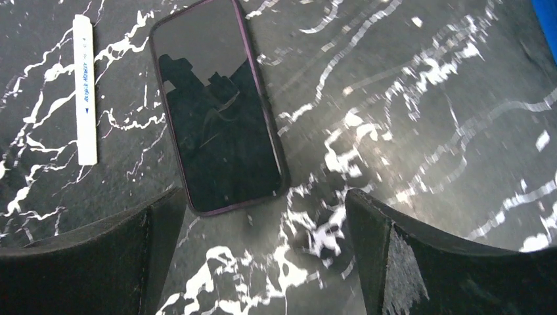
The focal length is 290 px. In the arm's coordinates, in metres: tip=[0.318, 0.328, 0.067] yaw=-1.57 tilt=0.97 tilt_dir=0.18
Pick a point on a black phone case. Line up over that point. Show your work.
Black phone case: pixel (267, 111)
Where the gripper would land: (281, 191)
Gap right in the image: about -0.008 m
Gap up in the image: about 0.053 m
Image right, in the arm's axes = (cos(yaw), sin(yaw)) = (cos(-1.57), sin(-1.57)) = (0.001, -1.000)
Image up, in the arm's axes = (-sin(yaw), cos(yaw)) = (1.000, 0.001)
Move = gap right * image right + gap up * image up = -0.008 * (0.001, -1.000) + 0.053 * (1.000, 0.001) = (0.053, 0.008) m
Target = tip + move = (0.318, 0.328) + (0.053, 0.008) = (0.371, 0.336) m
Length of the move = sqrt(0.053^2 + 0.008^2) = 0.054 m
Already lined up (within 0.02 m)? 0.054 >= 0.02, so no
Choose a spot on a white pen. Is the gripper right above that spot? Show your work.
White pen: pixel (84, 73)
Where the gripper would land: (281, 191)
Gap right in the image: about -0.161 m
Gap up in the image: about 0.094 m
Image right, in the arm's axes = (cos(yaw), sin(yaw)) = (cos(-1.57), sin(-1.57)) = (0.001, -1.000)
Image up, in the arm's axes = (-sin(yaw), cos(yaw)) = (1.000, 0.001)
Move = gap right * image right + gap up * image up = -0.161 * (0.001, -1.000) + 0.094 * (1.000, 0.001) = (0.094, 0.161) m
Target = tip + move = (0.318, 0.328) + (0.094, 0.161) = (0.412, 0.489) m
Length of the move = sqrt(0.094^2 + 0.161^2) = 0.186 m
Lined up (within 0.02 m)? 0.186 >= 0.02, so no
